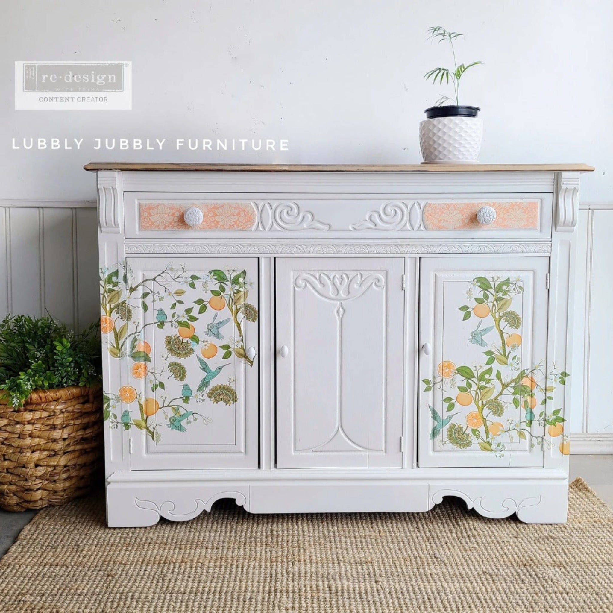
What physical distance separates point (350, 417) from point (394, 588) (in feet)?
1.55

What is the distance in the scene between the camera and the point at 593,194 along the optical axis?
2.22 m

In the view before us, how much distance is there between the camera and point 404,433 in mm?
1721

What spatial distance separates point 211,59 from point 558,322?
151 cm

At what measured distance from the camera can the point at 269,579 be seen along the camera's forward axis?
4.80 feet

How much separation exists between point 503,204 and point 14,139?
5.69 feet

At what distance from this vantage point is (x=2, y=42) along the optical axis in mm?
2096

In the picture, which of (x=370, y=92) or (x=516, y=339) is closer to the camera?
(x=516, y=339)

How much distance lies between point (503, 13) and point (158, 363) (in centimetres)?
177

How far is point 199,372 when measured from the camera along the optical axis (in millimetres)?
1692

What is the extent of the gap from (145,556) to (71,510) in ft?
1.30

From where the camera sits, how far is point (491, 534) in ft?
5.52

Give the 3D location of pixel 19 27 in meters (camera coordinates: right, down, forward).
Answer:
(-1.04, -1.01, 2.09)

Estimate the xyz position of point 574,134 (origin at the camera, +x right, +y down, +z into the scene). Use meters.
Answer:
(1.02, -0.66, 2.19)

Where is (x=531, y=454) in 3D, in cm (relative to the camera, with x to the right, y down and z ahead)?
(68, 44, 173)

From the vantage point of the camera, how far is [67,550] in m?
1.59

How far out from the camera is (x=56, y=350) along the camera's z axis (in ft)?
5.84

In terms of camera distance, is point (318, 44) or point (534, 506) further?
point (318, 44)

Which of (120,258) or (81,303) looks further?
(81,303)

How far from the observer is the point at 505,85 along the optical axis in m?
2.16

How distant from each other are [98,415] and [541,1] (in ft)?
7.09
